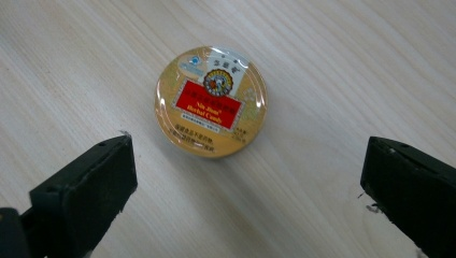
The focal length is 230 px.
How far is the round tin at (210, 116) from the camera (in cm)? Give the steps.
Real size ≈ 6.8 cm
Edges: (210, 46), (210, 157)
Size in pixels = 157 − 46 = 111 px
Depth = focal length × real size / size in pixels = 230 × 6.8 / 111 = 14.1 cm
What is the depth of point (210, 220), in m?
0.15
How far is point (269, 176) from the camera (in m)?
0.16
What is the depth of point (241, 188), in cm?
15.8
